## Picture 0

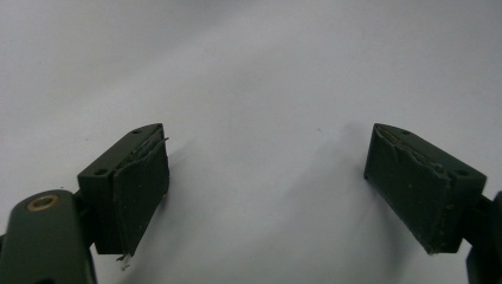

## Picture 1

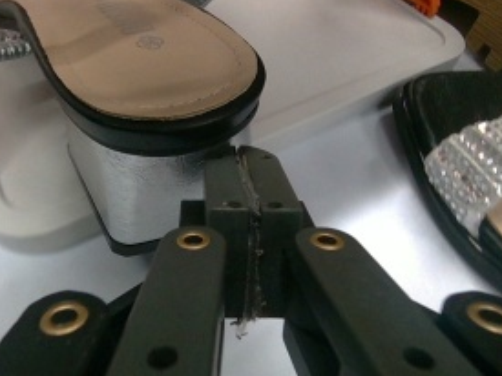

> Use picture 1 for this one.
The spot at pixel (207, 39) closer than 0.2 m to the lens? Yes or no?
Yes.
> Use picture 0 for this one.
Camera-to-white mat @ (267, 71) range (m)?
~0.128 m.
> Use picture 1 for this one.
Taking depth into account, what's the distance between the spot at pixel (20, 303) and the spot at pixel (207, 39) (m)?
~0.098 m.
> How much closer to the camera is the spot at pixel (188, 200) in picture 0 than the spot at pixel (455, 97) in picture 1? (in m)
0.074 m.
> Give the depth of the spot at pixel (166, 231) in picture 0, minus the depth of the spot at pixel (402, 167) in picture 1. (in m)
-0.079 m.
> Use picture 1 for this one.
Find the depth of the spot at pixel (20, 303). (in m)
~0.117 m.
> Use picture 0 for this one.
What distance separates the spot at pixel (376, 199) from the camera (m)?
~0.101 m.
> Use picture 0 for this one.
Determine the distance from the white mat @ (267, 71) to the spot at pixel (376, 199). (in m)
~0.076 m.
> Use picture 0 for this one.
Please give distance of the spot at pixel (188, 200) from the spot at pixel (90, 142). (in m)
~0.051 m.
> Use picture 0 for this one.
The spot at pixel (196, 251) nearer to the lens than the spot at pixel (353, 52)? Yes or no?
Yes.
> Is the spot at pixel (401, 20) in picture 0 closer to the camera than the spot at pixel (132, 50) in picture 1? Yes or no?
No.
